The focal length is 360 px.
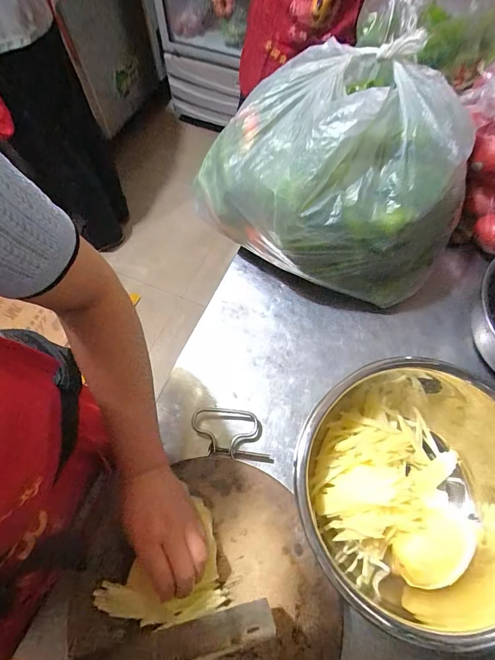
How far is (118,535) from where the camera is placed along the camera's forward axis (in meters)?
0.414

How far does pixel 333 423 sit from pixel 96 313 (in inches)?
12.78

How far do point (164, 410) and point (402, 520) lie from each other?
1.083ft

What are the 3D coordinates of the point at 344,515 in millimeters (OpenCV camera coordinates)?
(113, 216, 419)

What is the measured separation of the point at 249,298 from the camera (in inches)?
23.38

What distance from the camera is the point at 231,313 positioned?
0.582m

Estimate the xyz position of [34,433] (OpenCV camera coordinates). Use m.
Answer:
(-0.161, 0.078, 0.270)

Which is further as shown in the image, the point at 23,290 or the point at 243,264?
the point at 243,264

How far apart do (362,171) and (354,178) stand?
13 mm

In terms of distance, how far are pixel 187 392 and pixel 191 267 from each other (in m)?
1.105

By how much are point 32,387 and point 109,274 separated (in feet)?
0.434

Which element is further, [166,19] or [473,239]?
[166,19]

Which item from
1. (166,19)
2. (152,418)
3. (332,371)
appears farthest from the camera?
(166,19)

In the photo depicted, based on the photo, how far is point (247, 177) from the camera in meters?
0.484

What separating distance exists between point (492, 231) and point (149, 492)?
25.29 inches

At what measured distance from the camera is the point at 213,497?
16.99 inches

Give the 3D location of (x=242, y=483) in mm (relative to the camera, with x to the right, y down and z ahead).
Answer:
(-6, 188, 439)

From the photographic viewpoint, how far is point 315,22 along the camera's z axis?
3.210ft

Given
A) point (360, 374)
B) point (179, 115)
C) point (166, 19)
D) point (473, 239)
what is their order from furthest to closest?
point (179, 115), point (166, 19), point (473, 239), point (360, 374)

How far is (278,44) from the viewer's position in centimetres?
103.2

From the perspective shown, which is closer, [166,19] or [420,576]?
[420,576]

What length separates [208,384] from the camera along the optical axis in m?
0.524

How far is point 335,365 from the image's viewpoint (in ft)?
1.800
